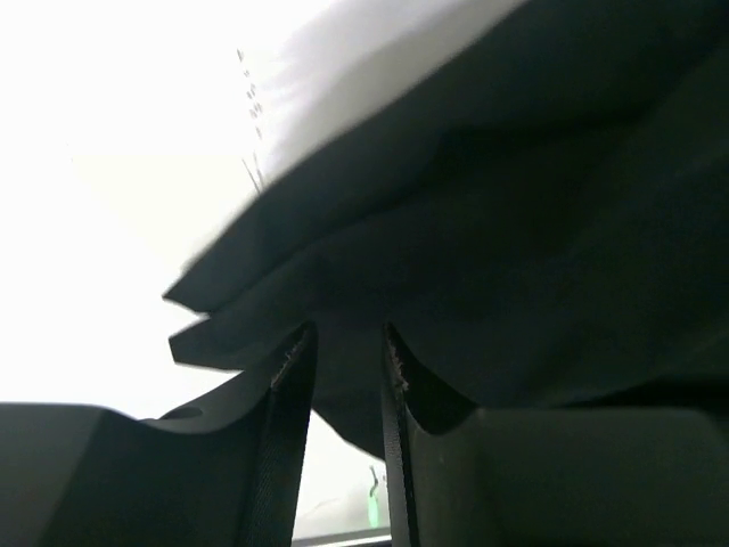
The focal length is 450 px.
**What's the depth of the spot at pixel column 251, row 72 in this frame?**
11.2 centimetres

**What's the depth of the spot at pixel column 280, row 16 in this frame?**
10.4 centimetres

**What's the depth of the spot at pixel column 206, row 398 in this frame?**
8.5 centimetres

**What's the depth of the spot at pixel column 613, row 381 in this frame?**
17.9 centimetres

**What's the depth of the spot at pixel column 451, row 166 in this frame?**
12.7 centimetres

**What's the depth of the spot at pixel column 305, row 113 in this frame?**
11.9 centimetres

